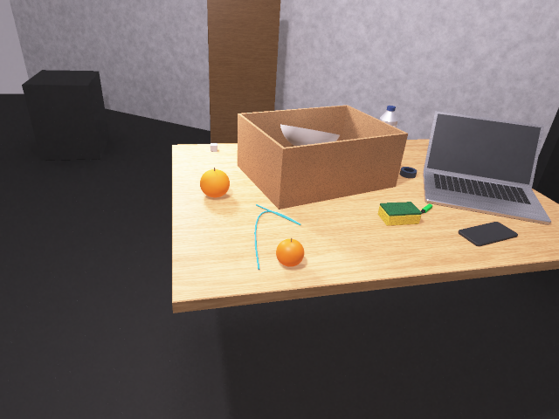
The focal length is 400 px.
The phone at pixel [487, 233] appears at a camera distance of 99.0 cm.
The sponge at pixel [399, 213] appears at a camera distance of 99.5 cm.
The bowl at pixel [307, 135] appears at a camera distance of 110.6 cm.
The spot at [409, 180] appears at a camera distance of 125.9 cm.
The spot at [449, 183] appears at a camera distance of 122.4 cm.
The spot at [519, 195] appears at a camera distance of 118.0 cm.
